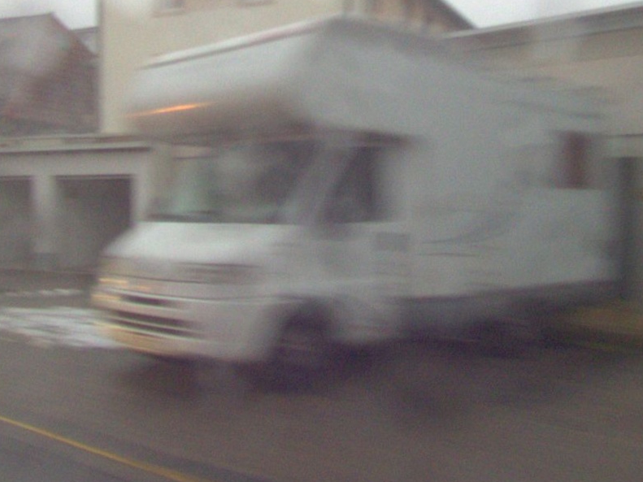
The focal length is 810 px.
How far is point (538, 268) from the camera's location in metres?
8.33

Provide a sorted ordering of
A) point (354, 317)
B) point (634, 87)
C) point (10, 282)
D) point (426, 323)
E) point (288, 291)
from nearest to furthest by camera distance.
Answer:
point (288, 291) → point (354, 317) → point (426, 323) → point (634, 87) → point (10, 282)

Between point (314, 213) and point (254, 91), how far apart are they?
1024mm

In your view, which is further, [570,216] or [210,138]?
[570,216]

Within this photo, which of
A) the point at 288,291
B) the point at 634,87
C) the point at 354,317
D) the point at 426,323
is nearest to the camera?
the point at 288,291

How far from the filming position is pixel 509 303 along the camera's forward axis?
7.87 meters

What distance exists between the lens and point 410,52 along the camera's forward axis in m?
6.79

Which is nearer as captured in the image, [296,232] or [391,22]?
[296,232]

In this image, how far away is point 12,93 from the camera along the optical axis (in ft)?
96.8

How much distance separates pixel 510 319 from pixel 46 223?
1274 cm

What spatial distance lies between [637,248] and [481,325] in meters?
3.69

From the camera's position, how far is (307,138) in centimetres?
675

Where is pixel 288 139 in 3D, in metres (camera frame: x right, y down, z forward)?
(-0.29, -0.85, 6.90)

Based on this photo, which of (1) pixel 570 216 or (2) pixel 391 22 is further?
(1) pixel 570 216

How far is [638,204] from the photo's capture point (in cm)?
1033

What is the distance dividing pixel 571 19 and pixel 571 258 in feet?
10.8

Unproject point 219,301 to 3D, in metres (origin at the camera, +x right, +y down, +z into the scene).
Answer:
(-0.73, 0.42, 5.84)

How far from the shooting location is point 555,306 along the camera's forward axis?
340 inches

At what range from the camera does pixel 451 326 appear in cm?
720

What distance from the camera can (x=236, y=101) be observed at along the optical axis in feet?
20.5

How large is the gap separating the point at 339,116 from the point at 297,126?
0.33 metres

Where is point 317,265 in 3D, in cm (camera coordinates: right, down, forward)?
(-3, 18, 621)

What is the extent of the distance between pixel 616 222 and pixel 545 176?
1.67 m
